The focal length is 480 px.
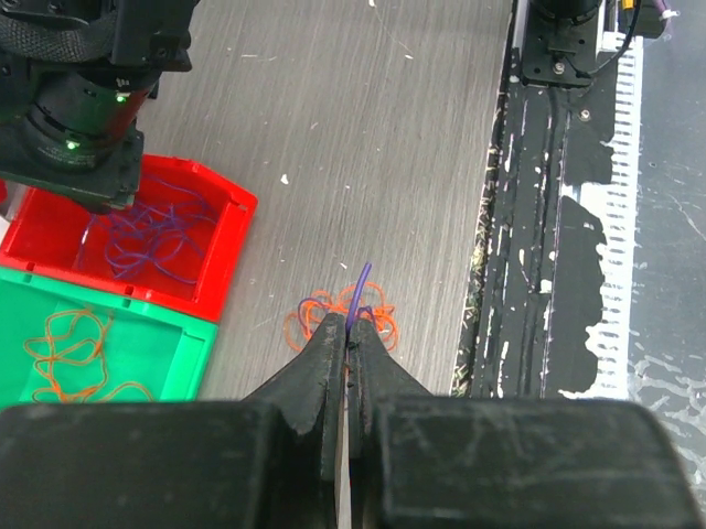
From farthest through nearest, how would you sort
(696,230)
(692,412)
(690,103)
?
(690,103)
(696,230)
(692,412)

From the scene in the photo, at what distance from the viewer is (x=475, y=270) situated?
1.428ft

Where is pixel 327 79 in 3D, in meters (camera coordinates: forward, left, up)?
(0.498, 0.027, 0.193)

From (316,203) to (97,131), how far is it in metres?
0.223

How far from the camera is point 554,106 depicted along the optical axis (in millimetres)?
470

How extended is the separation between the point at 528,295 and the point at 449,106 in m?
0.204

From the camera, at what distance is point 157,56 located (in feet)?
0.750

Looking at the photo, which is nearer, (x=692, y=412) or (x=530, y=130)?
(x=692, y=412)

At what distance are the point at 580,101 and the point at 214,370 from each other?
0.434 m

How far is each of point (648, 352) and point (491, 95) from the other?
28.0cm

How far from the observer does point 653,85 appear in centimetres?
46.8

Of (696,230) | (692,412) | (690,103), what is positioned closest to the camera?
(692,412)

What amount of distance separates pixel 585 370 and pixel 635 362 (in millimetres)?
44

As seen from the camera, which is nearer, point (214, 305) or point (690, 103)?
point (214, 305)

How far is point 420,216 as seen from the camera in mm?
452

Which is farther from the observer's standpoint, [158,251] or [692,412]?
[158,251]

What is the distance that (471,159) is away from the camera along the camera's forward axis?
1.521 feet

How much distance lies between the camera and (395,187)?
46.1 centimetres

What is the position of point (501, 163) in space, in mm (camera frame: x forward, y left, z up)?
(459, -143, 97)

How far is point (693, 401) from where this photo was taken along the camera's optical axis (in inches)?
15.32

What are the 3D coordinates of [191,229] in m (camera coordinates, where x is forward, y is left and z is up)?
(0.461, 0.157, 0.034)

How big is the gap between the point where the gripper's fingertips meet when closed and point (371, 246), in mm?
301

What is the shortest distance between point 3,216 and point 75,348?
159mm

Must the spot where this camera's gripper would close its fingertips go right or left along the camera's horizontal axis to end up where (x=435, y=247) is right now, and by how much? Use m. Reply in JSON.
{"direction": "right", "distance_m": 0.079}

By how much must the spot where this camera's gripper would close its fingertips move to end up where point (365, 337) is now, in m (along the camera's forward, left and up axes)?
(-0.028, -0.006, 0.000)

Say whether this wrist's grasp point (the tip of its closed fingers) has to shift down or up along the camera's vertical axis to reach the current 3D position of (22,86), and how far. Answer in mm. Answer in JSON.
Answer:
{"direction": "up", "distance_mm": 102}

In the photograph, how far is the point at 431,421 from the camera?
34 millimetres
